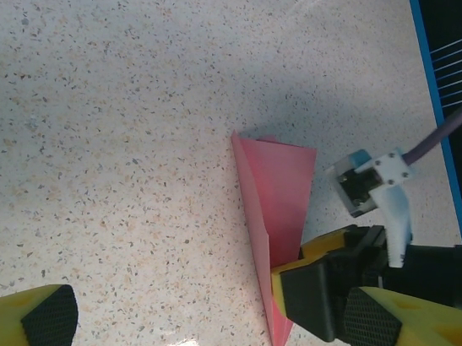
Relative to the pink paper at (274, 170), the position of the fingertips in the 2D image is lower.
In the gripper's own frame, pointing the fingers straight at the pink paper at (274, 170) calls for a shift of 6 cm right and 5 cm down.
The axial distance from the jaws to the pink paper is 20 cm.
